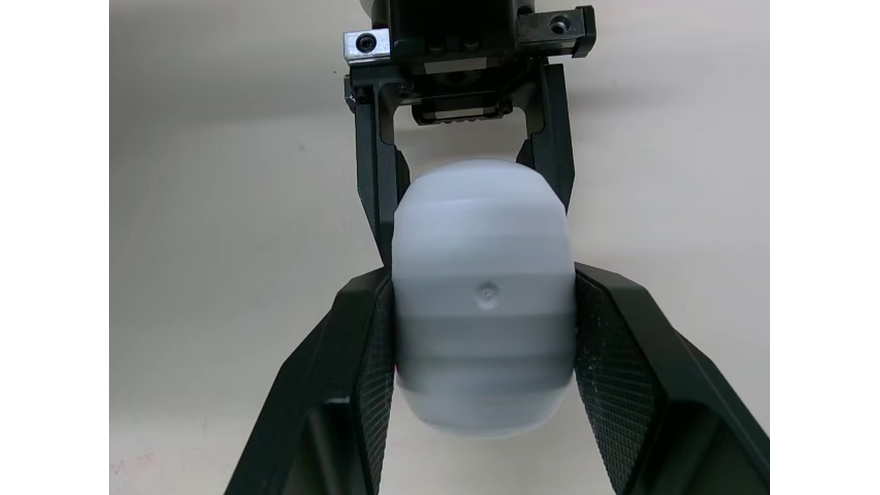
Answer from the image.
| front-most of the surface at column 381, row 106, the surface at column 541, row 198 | the surface at column 541, row 198 |
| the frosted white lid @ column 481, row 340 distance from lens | 83 mm |
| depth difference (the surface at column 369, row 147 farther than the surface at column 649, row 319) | 77 mm |
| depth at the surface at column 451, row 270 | 82 mm |
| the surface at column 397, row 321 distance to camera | 88 mm |
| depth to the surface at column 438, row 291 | 83 mm |
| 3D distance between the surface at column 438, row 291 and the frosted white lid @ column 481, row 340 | 13 mm |
